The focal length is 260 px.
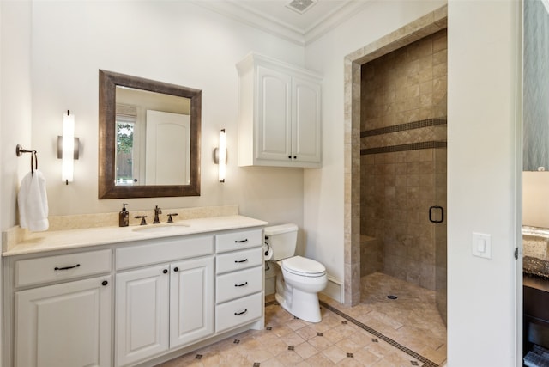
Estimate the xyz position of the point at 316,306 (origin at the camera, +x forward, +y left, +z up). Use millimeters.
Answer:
(2441, -396, -1143)

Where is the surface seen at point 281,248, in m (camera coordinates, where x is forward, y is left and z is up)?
(2.78, -0.08, -0.69)

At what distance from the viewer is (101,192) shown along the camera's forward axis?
2055 millimetres

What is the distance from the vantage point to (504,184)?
1253 millimetres

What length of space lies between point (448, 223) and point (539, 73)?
1.31 m

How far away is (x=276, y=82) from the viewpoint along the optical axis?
8.70 ft

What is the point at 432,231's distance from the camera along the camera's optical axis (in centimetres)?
316

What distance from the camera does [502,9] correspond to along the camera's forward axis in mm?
1262

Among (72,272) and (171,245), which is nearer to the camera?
(72,272)

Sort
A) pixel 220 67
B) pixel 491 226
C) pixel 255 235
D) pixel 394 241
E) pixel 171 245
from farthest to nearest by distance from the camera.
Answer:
pixel 394 241
pixel 220 67
pixel 255 235
pixel 171 245
pixel 491 226

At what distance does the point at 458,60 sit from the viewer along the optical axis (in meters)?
1.41

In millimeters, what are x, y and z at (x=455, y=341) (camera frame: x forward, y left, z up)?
(1424, -986, -858)

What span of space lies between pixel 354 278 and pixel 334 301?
36cm

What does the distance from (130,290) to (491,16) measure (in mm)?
2543

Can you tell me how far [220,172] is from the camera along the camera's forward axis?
103 inches

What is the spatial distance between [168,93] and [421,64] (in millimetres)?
2967

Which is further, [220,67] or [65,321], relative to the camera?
[220,67]

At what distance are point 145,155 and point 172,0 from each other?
1434 millimetres

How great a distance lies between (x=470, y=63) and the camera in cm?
137

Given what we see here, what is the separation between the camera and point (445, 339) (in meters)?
2.12

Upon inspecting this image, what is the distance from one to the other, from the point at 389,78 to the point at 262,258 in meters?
2.99

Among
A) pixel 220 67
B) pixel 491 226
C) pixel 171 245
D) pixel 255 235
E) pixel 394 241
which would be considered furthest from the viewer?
pixel 394 241

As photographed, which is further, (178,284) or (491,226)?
(178,284)
